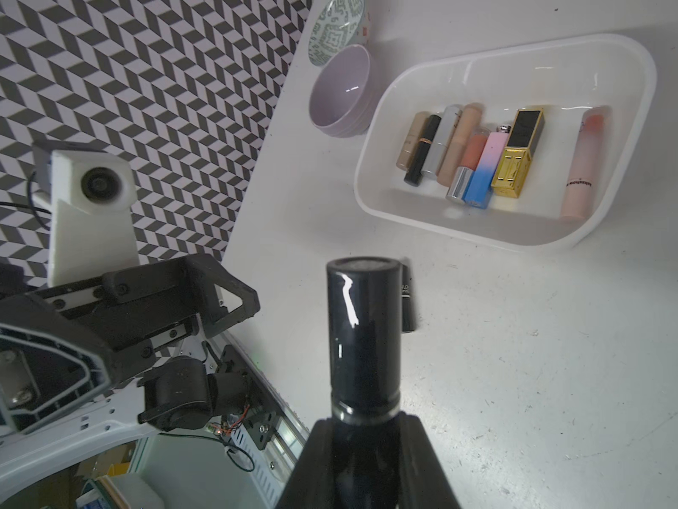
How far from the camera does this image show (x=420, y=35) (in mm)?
406

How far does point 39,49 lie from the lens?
0.43 meters

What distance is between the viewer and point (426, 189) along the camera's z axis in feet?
1.13

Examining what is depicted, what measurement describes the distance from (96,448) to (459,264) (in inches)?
18.90

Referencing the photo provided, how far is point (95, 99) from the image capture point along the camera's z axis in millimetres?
485

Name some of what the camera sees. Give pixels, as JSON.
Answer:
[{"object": "glossy black lipstick", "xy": [364, 326]}]

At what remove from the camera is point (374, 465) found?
0.224ft

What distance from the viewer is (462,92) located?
0.32 m

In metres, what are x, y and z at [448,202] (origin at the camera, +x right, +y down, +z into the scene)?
(0.126, -0.055, 0.323)

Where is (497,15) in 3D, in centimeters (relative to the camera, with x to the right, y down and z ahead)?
(18.6, -26.1, 33.7)

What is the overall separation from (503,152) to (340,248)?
0.22 m

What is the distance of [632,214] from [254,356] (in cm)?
50.2

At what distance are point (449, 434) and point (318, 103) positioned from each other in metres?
0.45

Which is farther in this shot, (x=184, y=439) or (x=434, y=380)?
(x=184, y=439)

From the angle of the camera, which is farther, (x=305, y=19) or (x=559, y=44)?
(x=305, y=19)

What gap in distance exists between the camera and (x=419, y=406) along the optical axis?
295mm

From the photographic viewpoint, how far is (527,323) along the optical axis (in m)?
0.25

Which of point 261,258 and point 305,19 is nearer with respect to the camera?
point 261,258
